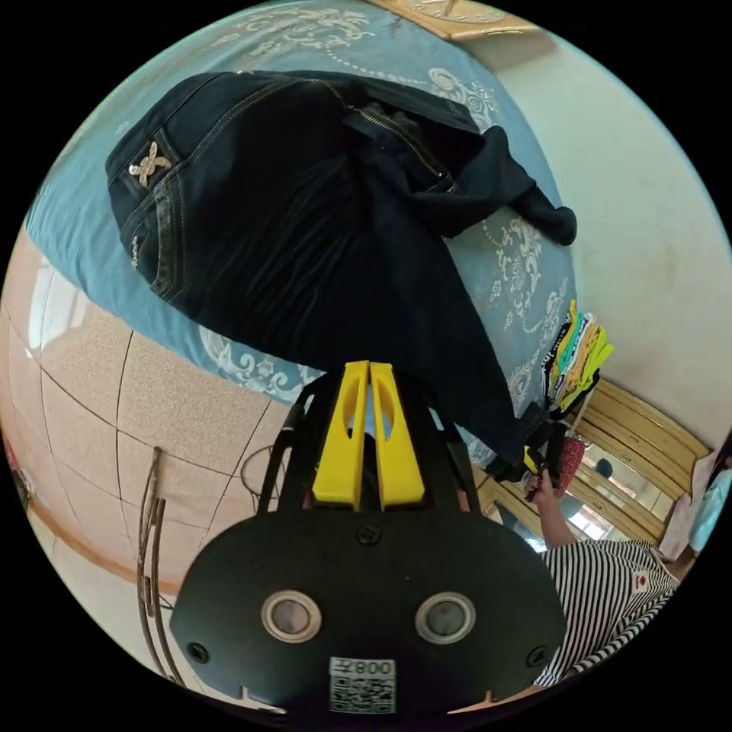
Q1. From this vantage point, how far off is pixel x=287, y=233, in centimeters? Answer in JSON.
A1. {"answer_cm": 22.4}

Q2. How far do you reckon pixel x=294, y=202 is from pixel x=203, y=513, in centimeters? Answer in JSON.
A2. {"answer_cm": 218.1}

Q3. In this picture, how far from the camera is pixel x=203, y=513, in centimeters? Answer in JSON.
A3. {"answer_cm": 123.5}

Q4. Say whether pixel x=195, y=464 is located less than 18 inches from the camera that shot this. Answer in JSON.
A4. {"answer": false}

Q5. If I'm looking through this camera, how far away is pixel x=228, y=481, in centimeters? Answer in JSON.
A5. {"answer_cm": 123.1}

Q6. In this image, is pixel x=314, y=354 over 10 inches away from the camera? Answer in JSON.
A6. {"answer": true}

